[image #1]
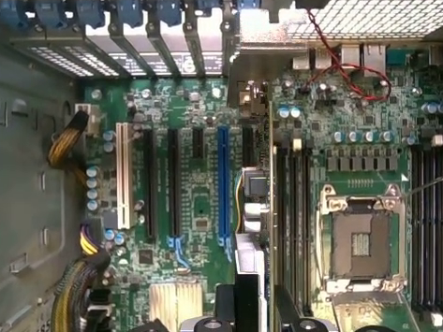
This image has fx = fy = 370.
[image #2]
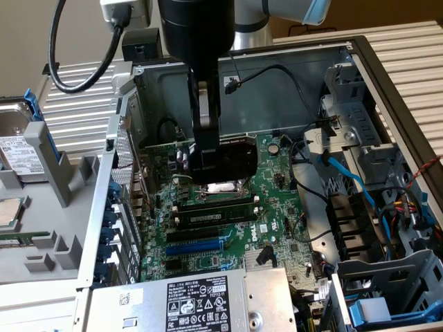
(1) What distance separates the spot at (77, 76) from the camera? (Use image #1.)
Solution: 0.293m
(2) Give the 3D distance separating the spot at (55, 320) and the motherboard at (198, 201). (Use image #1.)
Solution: 0.134m
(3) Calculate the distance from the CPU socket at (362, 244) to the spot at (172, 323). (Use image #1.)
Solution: 0.173m
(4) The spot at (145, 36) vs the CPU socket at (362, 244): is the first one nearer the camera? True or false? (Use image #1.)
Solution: True
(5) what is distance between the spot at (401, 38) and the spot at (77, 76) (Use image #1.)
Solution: 0.252m
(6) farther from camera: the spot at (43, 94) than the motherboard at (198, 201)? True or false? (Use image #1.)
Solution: False
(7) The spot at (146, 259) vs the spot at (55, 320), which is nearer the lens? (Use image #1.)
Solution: The spot at (55, 320)
